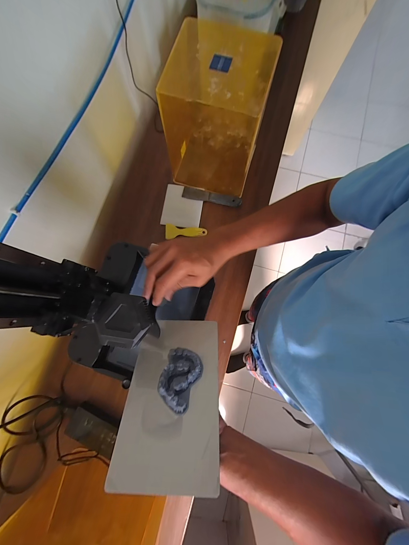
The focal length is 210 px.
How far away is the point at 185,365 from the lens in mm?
331

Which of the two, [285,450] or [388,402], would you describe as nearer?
[388,402]

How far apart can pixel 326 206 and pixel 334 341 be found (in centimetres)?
24.5

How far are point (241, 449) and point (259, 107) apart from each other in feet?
1.90

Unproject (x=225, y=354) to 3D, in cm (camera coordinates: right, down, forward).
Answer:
(5.7, 22.3, 58.1)

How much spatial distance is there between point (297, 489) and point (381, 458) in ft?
0.52

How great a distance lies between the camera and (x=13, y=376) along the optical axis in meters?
0.51

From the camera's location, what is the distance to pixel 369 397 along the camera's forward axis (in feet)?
0.68

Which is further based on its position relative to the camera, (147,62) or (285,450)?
(285,450)

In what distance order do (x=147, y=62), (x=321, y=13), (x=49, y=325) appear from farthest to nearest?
(x=321, y=13), (x=147, y=62), (x=49, y=325)

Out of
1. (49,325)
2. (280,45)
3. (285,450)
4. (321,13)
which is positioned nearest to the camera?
(49,325)

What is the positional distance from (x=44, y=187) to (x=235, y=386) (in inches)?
53.49

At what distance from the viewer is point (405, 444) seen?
0.17 m

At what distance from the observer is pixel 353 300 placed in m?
0.25

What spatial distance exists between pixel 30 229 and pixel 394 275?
2.002ft

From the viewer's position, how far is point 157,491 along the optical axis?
0.810 ft

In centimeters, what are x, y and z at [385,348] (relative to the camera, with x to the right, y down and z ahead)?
(16.8, 7.1, 19.7)

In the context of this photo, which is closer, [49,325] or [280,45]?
[49,325]

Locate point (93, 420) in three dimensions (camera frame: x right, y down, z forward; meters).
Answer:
(-0.273, 0.367, 0.525)

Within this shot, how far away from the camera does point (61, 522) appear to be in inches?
14.31

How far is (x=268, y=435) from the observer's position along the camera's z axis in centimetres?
123.8

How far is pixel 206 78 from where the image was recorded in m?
0.41

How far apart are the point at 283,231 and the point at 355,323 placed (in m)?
0.21
